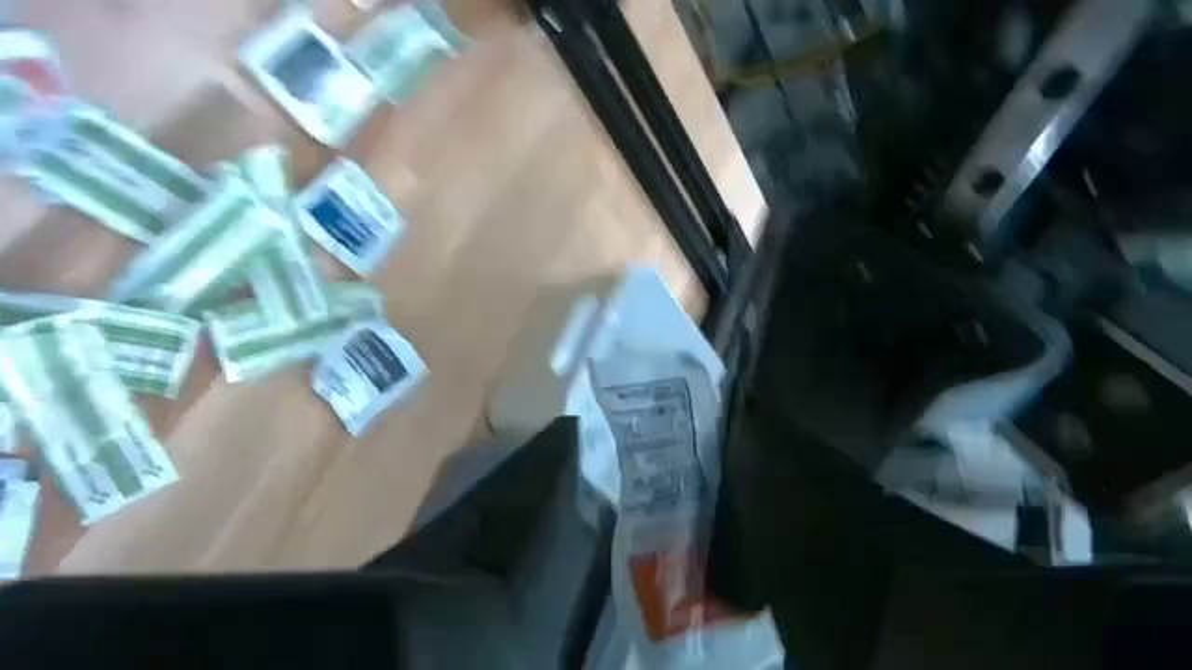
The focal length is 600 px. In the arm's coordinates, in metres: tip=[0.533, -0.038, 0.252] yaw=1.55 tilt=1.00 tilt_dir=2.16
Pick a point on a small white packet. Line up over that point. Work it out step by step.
Small white packet: pixel (300, 66)
Going straight down, the gripper lands at: (629, 436)
Error right in the image: about 0.030 m (measured parallel to the ground, though from here the point appears left of the landing spot)
Error up in the image: about 0.183 m
Image right, in the arm's axes = (cos(yaw), sin(yaw)) = (cos(1.55), sin(1.55)) = (0.021, 1.000)
Image up, in the arm's axes = (-sin(yaw), cos(yaw)) = (-1.000, 0.021)
Move = error right * image right + error up * image up = 0.030 * (0.021, 1.000) + 0.183 * (-1.000, 0.021) = (-0.182, 0.034) m
Target = tip + move = (0.533, -0.038) + (-0.182, 0.034) = (0.351, -0.004) m
Length of the move = sqrt((-0.182)^2 + 0.034^2) = 0.185 m
Lined up to begin with (within 0.02 m)? 0.185 >= 0.02, so no
